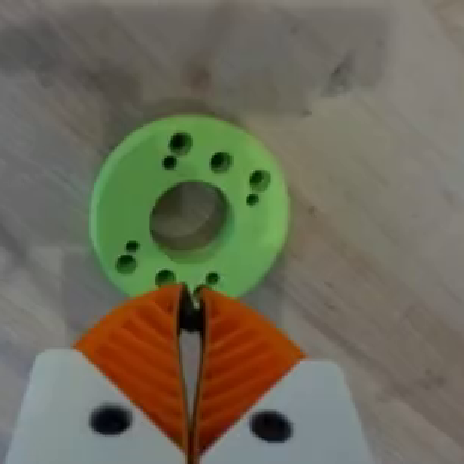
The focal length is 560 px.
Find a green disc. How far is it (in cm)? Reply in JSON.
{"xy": [185, 149], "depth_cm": 23.4}
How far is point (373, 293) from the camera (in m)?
0.29
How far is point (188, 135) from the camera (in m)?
0.23
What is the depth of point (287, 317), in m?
0.29
